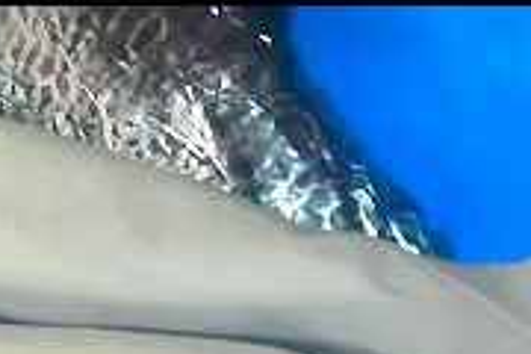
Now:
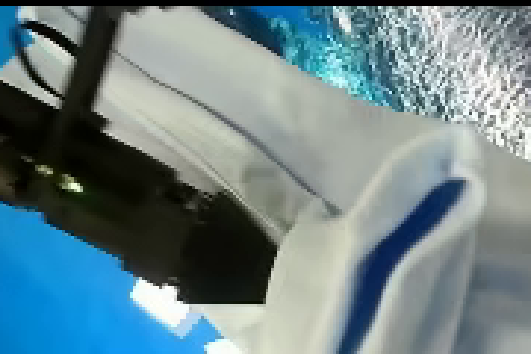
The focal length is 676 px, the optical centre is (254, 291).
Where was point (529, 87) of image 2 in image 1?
[88, 25]
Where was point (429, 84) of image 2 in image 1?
out of view
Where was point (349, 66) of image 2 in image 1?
out of view
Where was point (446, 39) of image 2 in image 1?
out of view
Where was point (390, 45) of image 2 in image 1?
out of view
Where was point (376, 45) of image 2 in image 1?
out of view
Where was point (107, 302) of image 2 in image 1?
out of view
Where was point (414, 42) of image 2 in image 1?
out of view
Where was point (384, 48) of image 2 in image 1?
out of view
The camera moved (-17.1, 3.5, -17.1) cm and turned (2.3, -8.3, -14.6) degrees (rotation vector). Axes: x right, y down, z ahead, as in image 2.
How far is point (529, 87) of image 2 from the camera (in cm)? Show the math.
Match in image 1: (88, 25)
Lens distortion: small
Corrected for the turn = (88, 25) rotated by (-2.3, 8.3, 14.6) degrees = (256, 40)
Disparity in x = 256 - 529 = -273 px
Pixels from centre = 256 - 254 = 2 px
Depth = (focal length · move right - pixels from centre · move ahead) / disparity = (676 · (-17.1) - 2 · (-17.1)) / (-273) = (-11559.6 - (-34.2)) / (-273) = -11525.4 / (-273) = 42.2 cm
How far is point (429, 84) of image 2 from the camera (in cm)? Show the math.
Match in image 1: out of view, so can't triangulate
Estimated depth ≈ 45.2 cm
